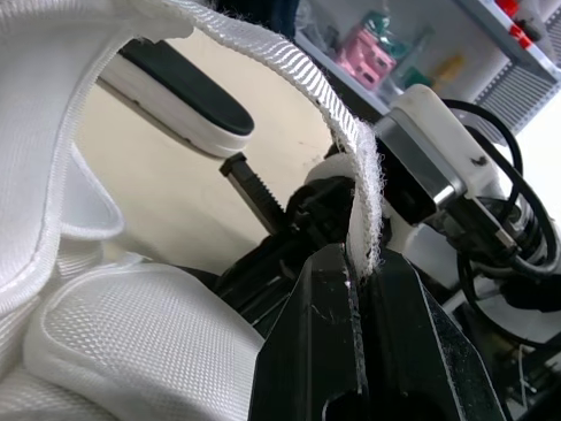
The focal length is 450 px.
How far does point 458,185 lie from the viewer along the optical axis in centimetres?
16.1

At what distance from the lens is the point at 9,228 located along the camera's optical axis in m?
0.11

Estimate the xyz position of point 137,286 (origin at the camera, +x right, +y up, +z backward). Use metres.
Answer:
(-0.042, -0.023, -0.136)

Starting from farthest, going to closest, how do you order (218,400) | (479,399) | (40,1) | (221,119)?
1. (221,119)
2. (218,400)
3. (40,1)
4. (479,399)

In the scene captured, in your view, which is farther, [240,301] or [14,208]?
[240,301]

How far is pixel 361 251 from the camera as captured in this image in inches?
3.13

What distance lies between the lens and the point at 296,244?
0.656ft

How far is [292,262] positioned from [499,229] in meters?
0.09

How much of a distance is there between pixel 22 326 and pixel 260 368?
7.3cm

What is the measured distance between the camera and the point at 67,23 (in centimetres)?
8.4

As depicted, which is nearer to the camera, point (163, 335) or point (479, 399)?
point (479, 399)

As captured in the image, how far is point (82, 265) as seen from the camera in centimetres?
13.9

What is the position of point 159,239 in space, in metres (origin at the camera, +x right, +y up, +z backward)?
(-0.067, -0.017, -0.257)

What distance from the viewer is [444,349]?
0.06m

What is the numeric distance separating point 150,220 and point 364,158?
207 millimetres

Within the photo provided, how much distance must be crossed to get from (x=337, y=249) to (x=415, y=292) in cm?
1.9

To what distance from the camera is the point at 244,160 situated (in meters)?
0.24

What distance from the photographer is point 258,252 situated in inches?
7.86

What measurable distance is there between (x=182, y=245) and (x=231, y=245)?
0.130ft

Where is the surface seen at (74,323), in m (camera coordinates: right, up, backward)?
(-0.047, -0.026, -0.105)

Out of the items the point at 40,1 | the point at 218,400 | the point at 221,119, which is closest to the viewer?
the point at 40,1

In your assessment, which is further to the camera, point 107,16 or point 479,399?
point 107,16
